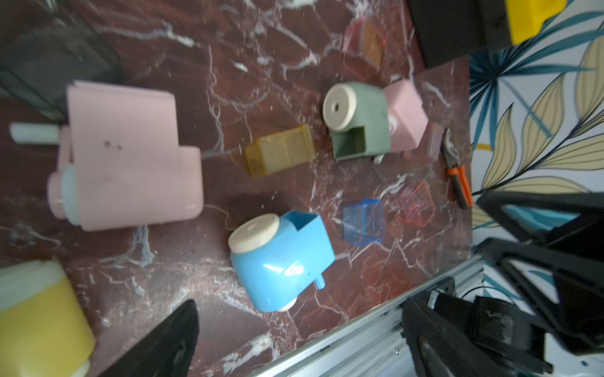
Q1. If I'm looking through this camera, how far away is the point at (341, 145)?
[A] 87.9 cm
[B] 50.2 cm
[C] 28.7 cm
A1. C

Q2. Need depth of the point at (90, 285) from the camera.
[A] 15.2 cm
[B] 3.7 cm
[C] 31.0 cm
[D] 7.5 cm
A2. A

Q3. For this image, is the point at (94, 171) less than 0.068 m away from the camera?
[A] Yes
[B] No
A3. B

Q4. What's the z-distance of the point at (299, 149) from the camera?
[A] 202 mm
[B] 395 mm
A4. A

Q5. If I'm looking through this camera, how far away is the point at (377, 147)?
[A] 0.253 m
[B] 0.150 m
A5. A

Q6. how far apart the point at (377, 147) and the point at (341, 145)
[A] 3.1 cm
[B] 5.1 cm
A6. B

